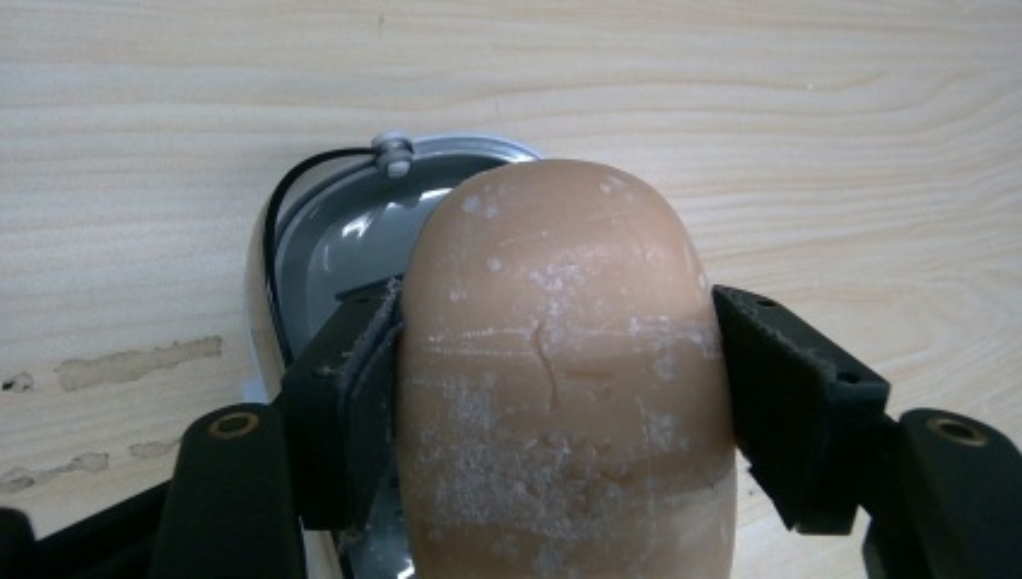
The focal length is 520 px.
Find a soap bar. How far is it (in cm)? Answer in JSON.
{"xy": [565, 440], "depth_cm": 7.4}
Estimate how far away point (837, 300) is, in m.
0.233
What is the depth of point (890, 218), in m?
0.259
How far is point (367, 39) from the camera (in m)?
0.185
